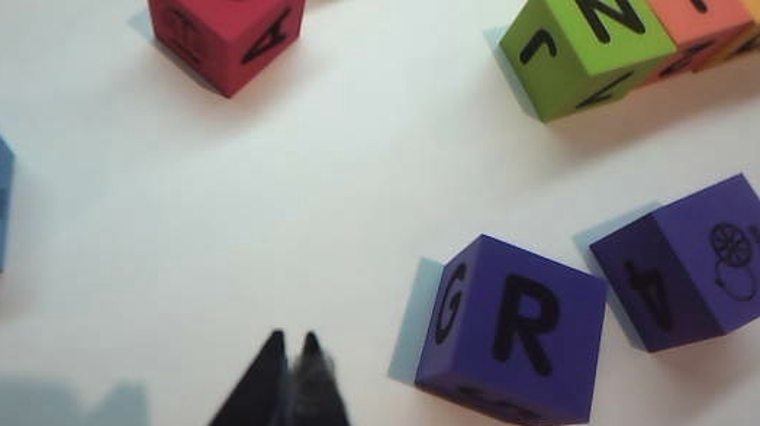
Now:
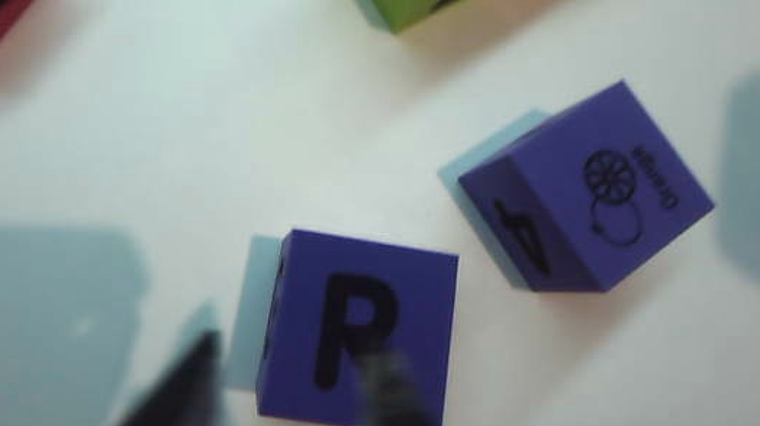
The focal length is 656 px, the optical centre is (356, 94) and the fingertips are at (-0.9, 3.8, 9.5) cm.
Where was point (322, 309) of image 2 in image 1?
[500, 300]
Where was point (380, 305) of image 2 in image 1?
[545, 307]
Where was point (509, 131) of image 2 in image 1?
[636, 212]
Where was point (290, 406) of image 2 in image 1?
[473, 370]
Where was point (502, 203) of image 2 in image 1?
[633, 263]
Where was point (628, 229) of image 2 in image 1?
[745, 288]
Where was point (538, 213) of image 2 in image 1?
[670, 266]
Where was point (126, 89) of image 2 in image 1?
[338, 126]
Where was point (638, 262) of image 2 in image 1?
[754, 316]
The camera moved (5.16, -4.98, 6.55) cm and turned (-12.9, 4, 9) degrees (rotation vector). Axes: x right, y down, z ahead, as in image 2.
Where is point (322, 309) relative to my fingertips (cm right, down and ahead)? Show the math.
In image 1: (500, 300)
Lens distortion: small
Corrected for the turn = (500, 300) rotated by (12.9, -4, -9) degrees = (465, 125)
Parallax in y = 125 − 309 = -184 px
Pixels from centre = 125 − 94 = 31 px
Depth = (focal length × move down − pixels from centre × move ahead) ÷ parallax = (656 × (-4.98) − 31 × 6.55) ÷ (-184) = (-3266.88 − 203.05) ÷ (-184) = -3469.93 ÷ (-184) = 18.9 cm
Right of the camera = (x − centre x) × depth ÷ focal length = (322 − 356) × 18.9 ÷ 656 = -1.0 cm
Down from the camera = (y − centre y) × depth ÷ focal length = (309 − 94) × 18.9 ÷ 656 = 6.2 cm
Offset = (right, down, depth) − fingertips = (-1.0, 6.2, 18.9) − (-0.9, 3.8, 9.5) = (-0.1, 2.4, 9.4) cm
If I closed now, would that point be between the fingertips? no
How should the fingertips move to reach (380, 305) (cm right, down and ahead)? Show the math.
In image 1: (545, 307)
Lens distortion: small
Corrected for the turn = (545, 307) rotated by (12.9, -4, -9) degrees = (508, 124)
Parallax in y = 124 − 305 = -181 px
Pixels from centre = 124 − 94 = 30 px
Depth = (focal length × move down − pixels from centre × move ahead) ÷ parallax = (656 × (-4.98) − 30 × 6.55) ÷ (-181) = (-3266.88 − 196.5) ÷ (-181) = -3463.38 ÷ (-181) = 19.1 cm
Right of the camera = (x − centre x) × depth ÷ focal length = (380 − 356) × 19.1 ÷ 656 = 0.7 cm
Down from the camera = (y − centre y) × depth ÷ focal length = (305 − 94) × 19.1 ÷ 656 = 6.1 cm
Offset = (right, down, depth) − fingertips = (0.7, 6.1, 19.1) − (-0.9, 3.8, 9.5) = (1.6, 2.3, 9.6) cm
If I closed now, would that point be between the fingertips? no
